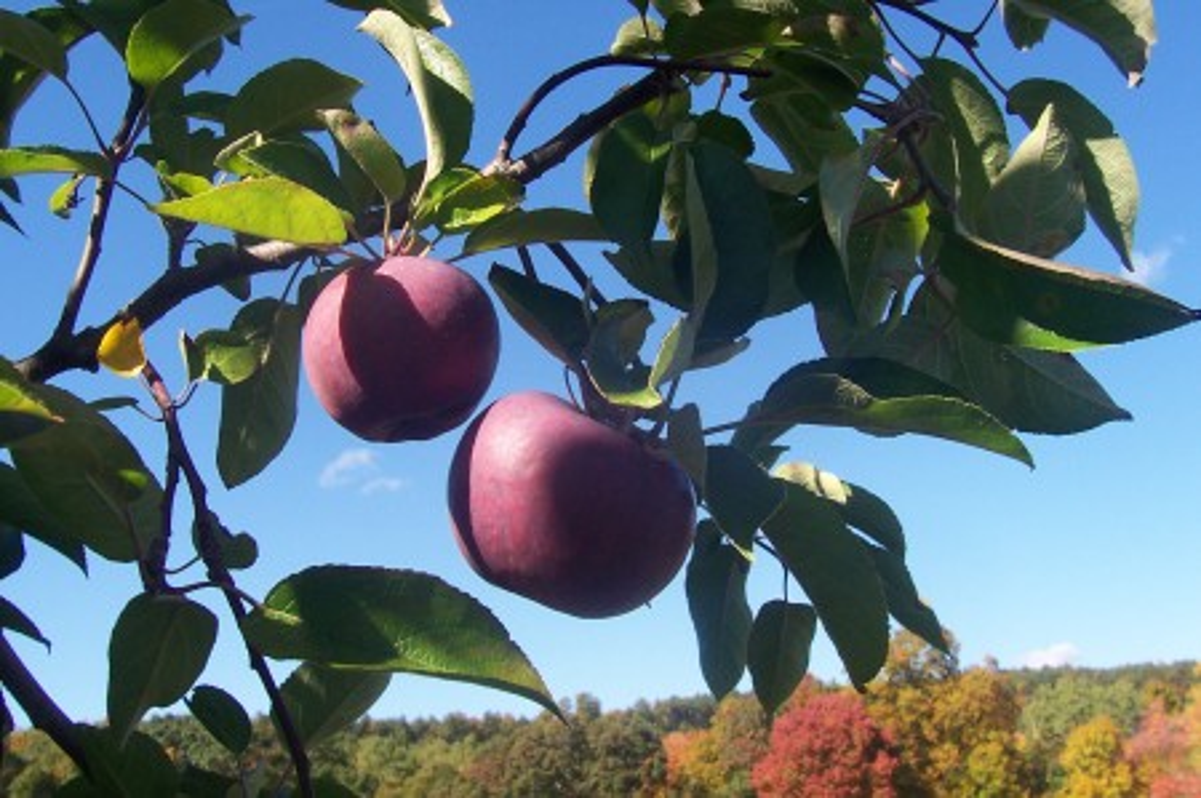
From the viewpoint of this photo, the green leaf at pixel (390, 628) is 57.7 cm away.
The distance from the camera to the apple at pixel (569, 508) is 60.8 cm.
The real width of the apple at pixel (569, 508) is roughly 7.8 cm.
